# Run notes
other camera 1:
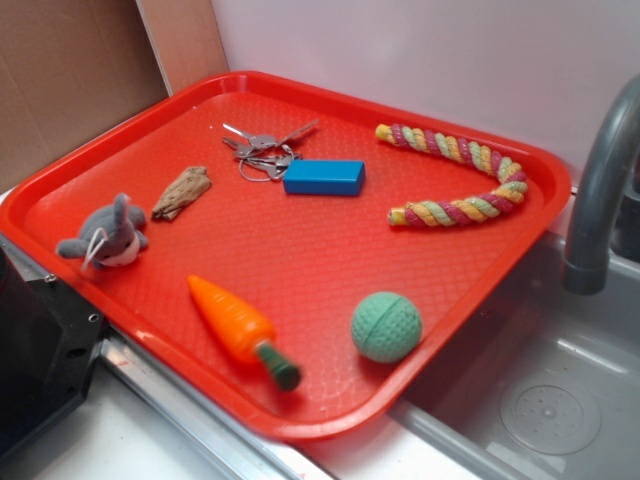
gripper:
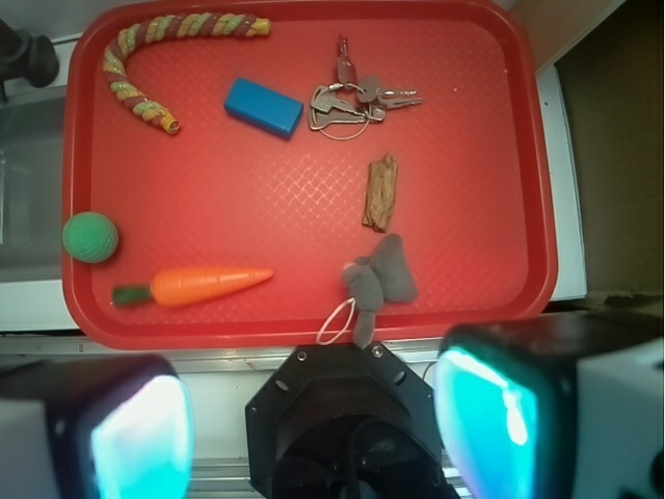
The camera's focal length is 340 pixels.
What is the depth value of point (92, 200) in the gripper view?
0.283 meters
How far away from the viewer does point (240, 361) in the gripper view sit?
0.278 meters
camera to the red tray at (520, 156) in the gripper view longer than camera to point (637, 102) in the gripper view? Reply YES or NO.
YES
